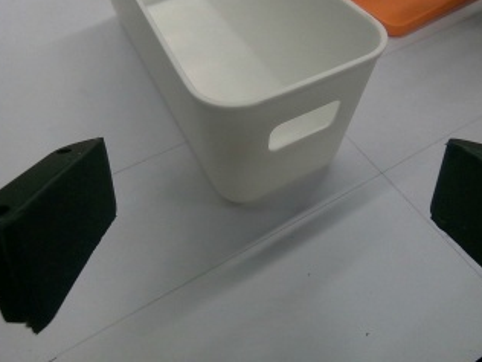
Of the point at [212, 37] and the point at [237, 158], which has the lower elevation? It's the point at [212, 37].
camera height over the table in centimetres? It's 18.7 cm up.
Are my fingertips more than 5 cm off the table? Yes
